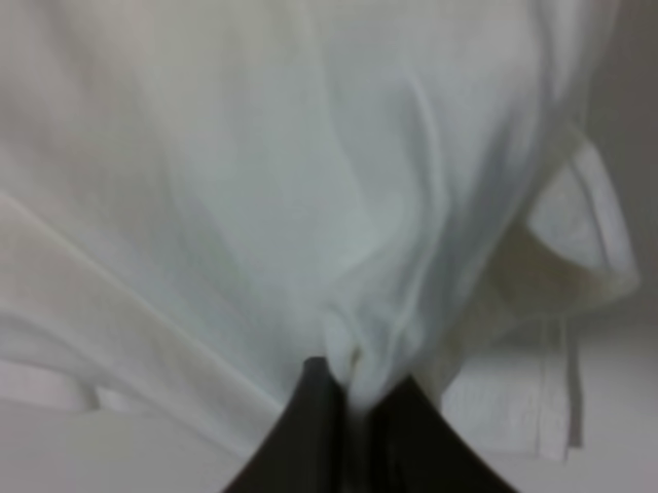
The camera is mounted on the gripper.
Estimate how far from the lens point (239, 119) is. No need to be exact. 16 centimeters
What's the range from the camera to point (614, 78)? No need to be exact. 14 centimeters
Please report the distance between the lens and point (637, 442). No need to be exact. 17 centimeters
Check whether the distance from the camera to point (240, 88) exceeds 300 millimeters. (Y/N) N
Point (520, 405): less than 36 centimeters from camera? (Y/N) Y
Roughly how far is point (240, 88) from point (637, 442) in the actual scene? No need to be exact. 14 centimeters
